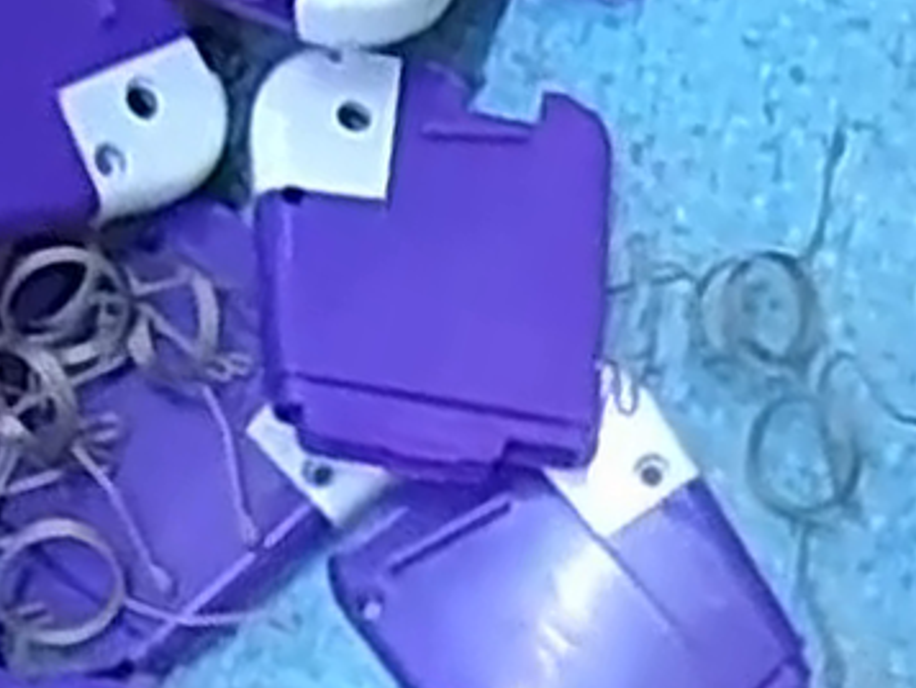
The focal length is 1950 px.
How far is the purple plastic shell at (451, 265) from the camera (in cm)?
27.8
